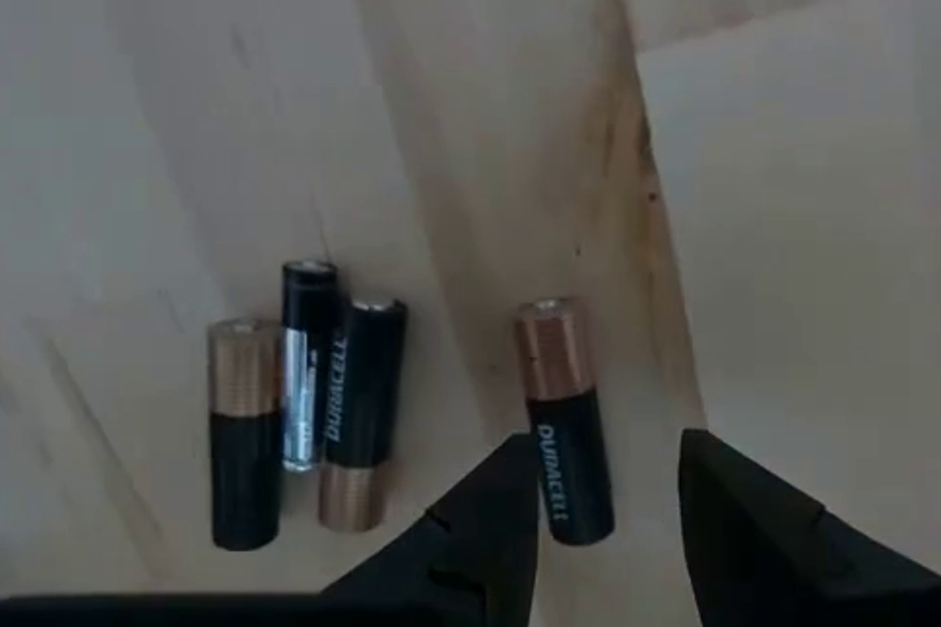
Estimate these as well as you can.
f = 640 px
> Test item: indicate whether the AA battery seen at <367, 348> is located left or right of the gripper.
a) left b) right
a
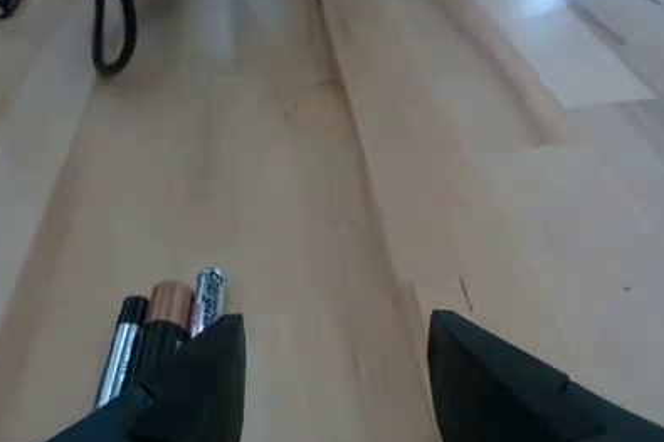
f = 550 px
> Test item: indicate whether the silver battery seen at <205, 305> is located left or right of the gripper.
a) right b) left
b
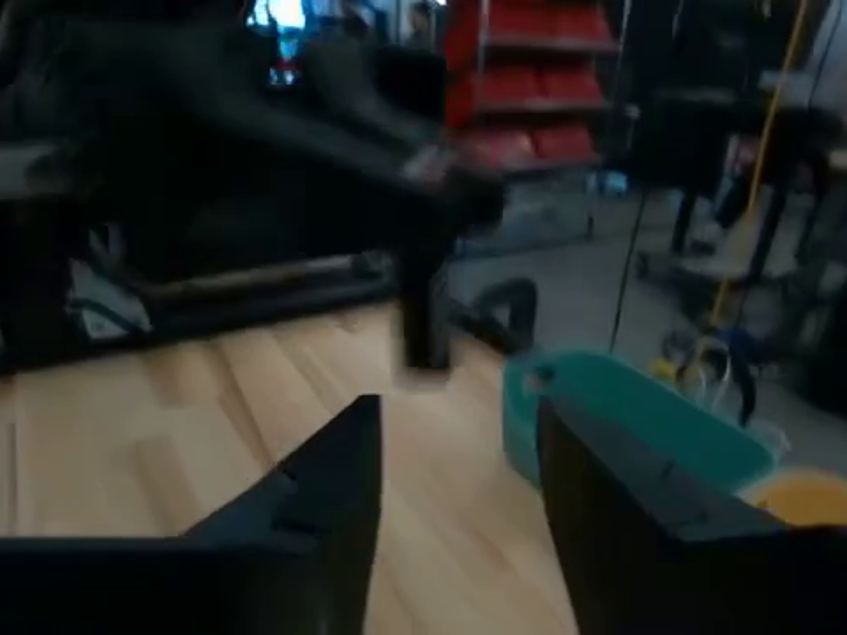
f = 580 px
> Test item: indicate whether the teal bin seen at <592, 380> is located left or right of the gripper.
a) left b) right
b
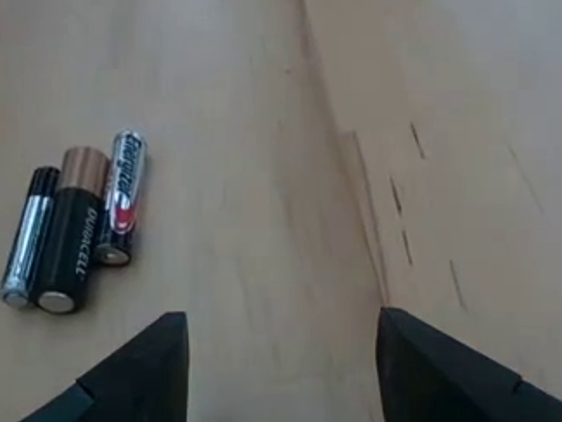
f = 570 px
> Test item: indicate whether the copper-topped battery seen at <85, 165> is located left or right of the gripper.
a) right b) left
b
